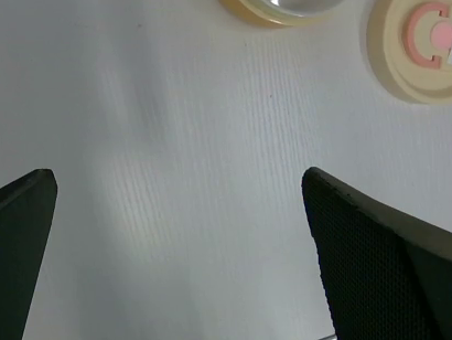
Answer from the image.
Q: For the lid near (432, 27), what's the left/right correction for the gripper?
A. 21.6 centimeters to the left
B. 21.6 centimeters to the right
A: B
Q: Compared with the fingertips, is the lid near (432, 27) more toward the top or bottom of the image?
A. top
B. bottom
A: A
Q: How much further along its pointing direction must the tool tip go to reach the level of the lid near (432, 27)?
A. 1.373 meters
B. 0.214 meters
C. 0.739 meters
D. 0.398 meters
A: B
